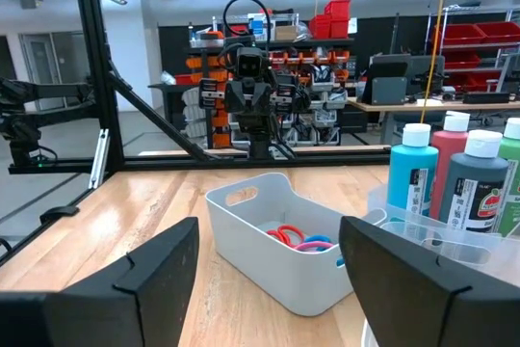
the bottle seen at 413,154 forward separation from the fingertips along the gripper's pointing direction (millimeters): 237
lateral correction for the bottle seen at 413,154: right
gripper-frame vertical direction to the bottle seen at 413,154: down
